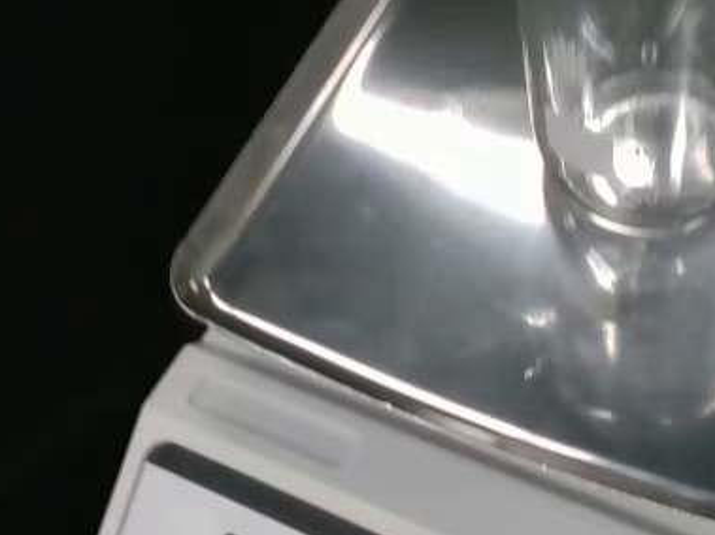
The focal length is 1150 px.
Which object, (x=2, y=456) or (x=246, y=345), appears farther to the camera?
(x=2, y=456)

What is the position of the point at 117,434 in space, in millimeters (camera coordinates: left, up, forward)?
(66, -46, 321)

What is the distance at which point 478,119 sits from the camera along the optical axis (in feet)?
0.854

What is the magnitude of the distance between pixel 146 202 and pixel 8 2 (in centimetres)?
12.0

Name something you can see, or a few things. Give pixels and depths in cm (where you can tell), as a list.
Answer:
- small clear glass beaker [653, 55]
- white electronic balance [336, 217]: 25.4 cm

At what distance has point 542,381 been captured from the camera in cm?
22.3

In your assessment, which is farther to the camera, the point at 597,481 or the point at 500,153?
the point at 500,153

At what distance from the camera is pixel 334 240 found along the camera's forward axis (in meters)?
0.251

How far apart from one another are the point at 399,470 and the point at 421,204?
58 mm

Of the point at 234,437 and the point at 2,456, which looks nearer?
the point at 234,437

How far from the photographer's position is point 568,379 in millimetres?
222

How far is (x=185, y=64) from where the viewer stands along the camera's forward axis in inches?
15.74

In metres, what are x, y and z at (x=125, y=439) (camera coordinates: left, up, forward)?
(0.063, -0.048, 0.319)

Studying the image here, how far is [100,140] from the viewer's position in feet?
1.271

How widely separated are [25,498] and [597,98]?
0.187 meters

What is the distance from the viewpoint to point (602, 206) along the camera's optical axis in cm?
24.1

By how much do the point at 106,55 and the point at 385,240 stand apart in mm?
198

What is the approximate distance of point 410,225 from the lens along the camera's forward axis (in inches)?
9.81
